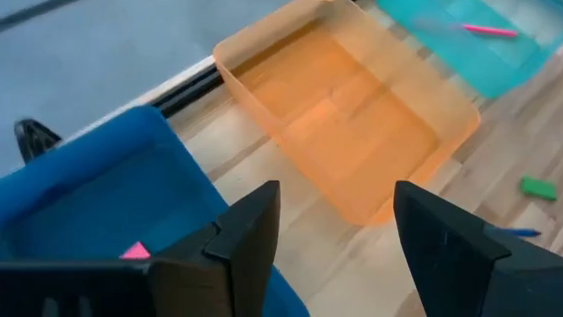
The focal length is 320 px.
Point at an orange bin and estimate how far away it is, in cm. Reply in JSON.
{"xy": [358, 108], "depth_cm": 41.5}
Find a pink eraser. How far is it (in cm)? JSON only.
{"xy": [138, 248], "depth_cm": 30.5}
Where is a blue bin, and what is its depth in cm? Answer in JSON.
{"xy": [542, 13], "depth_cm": 53.6}
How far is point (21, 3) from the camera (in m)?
1.465
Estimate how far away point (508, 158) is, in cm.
41.5
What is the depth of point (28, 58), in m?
1.356
